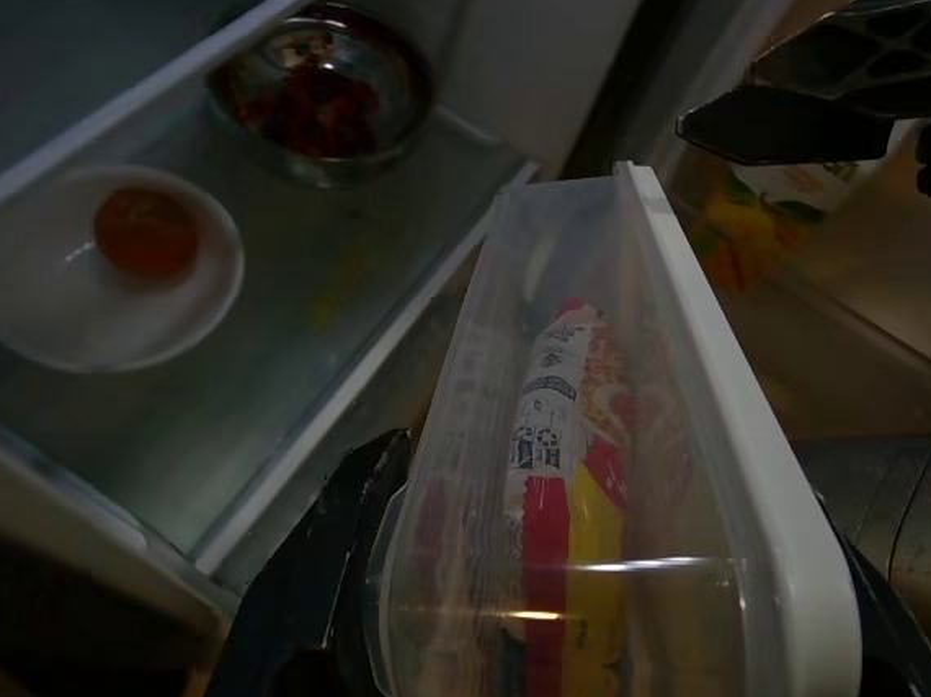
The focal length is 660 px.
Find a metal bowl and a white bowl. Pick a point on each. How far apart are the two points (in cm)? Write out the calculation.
Metal bowl: at (330, 36), depth ≈ 55.0 cm
White bowl: at (64, 309), depth ≈ 41.8 cm
Offset across the image ≈ 27.5 cm
Depth offset = 55.0 - 41.8 = 13.2 cm
Total distance = sqrt(offset across the image^2 + depth offset^2) = sqrt(27.5^2 + 13.2^2) = 30.5 cm
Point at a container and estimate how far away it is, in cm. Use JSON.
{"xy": [616, 572], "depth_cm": 7.5}
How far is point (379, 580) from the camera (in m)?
0.07
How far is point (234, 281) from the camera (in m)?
0.45
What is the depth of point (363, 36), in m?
0.56
